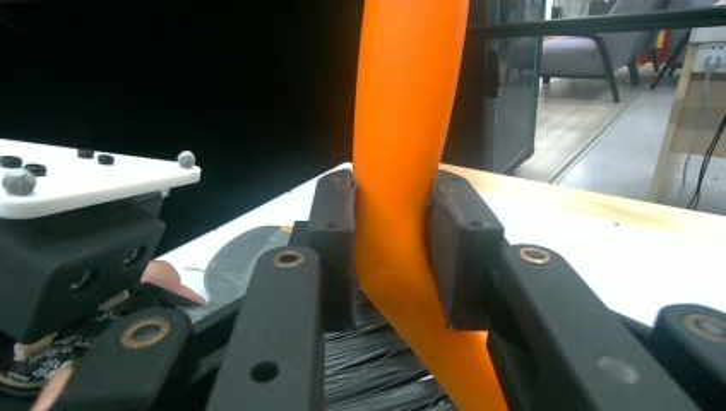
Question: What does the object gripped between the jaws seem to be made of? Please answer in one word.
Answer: Plastic

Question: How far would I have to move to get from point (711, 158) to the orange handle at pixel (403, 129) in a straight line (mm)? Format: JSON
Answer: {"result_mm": 1535}

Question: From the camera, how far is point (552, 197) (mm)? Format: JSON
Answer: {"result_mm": 474}

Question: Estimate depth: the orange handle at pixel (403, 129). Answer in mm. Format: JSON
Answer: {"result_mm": 85}

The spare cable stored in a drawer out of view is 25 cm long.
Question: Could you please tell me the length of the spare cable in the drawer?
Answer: The spare cable in the drawer is 25 cm long.

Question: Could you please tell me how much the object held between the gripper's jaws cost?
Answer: I can't tell its price from the photo.

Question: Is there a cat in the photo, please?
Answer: No, there is no cat in the photo.

